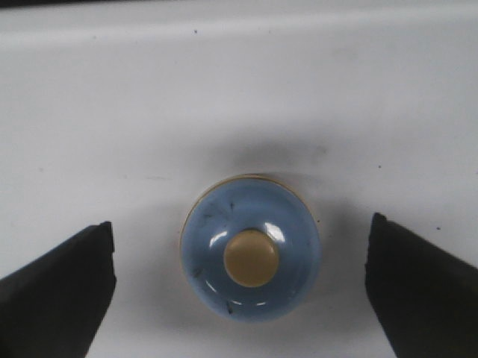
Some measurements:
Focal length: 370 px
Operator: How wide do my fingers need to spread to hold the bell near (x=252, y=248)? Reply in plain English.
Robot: The real width of the bell near (x=252, y=248) is roughly 5.6 cm.
